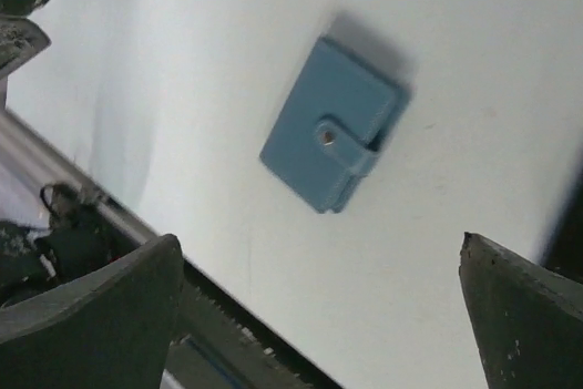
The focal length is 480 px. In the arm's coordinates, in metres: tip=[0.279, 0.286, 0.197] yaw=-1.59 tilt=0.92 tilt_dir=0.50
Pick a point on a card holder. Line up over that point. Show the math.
Card holder: pixel (339, 114)
Going straight down, the gripper lands at: (477, 187)
Error right in the picture ~ -0.088 m
Error up in the picture ~ 0.046 m
Picture right, in the arm's axes = (cos(yaw), sin(yaw)) = (cos(-1.59), sin(-1.59)) = (-0.019, -1.000)
Picture up, in the arm's axes = (-sin(yaw), cos(yaw)) = (1.000, -0.019)
Move = error right * picture right + error up * picture up = -0.088 * (-0.019, -1.000) + 0.046 * (1.000, -0.019) = (0.048, 0.087) m
Target = tip + move = (0.279, 0.286) + (0.048, 0.087) = (0.327, 0.373) m
Distance to move = sqrt(0.048**2 + 0.087**2) = 0.099 m
Lined up to begin with (within 0.02 m)? 0.099 >= 0.02, so no
